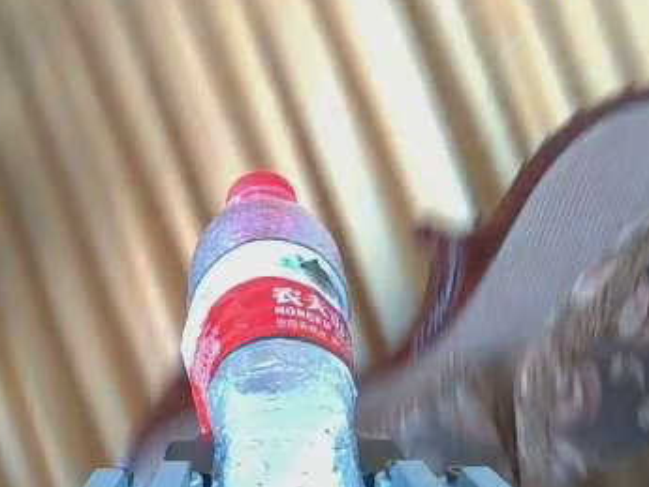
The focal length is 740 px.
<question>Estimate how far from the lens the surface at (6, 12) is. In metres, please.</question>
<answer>2.13m</answer>
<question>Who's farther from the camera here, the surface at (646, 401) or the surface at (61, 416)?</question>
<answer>the surface at (61, 416)</answer>
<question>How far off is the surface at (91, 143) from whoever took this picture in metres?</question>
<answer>2.15m</answer>
